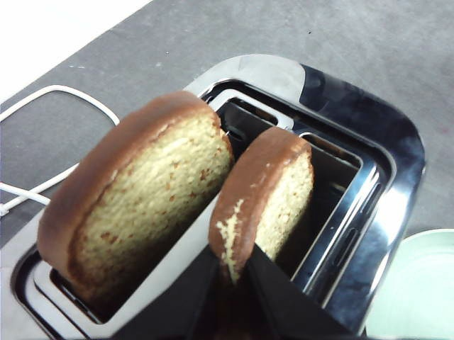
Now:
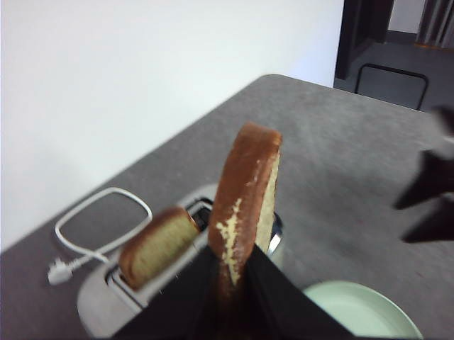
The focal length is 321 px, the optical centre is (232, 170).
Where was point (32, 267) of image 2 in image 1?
out of view
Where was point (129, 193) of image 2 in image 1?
[80, 92]
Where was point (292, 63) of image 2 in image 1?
out of view
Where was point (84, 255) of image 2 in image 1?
[12, 193]
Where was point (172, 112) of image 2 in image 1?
out of view
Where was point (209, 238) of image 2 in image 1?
on the gripper
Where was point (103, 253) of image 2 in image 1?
[43, 192]
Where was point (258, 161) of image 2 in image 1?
moved
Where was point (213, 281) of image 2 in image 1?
on the gripper
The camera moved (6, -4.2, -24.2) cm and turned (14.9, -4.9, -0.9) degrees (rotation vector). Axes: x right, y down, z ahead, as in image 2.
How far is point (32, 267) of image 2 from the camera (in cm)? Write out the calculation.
Same point in image 1: out of view, so can't triangulate
Estimated depth ≈ 60.8 cm
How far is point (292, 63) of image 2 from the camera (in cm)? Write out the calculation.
Same point in image 1: out of view, so can't triangulate
Estimated depth ≈ 130.2 cm
